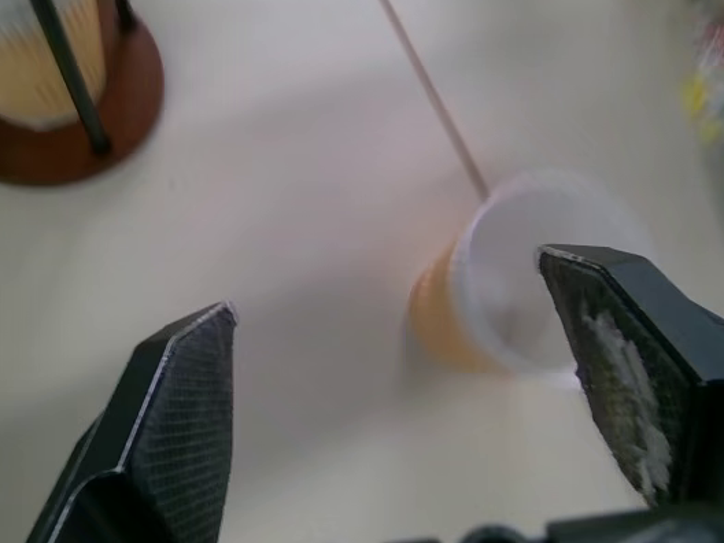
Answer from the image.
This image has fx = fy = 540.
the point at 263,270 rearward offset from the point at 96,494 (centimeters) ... 18
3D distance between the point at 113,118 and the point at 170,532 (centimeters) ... 21
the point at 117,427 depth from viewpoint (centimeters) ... 7
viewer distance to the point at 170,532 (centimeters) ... 7
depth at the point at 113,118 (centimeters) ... 23
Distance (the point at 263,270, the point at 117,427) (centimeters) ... 17
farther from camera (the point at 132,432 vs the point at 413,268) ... point at 413,268
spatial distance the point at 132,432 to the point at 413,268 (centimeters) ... 20
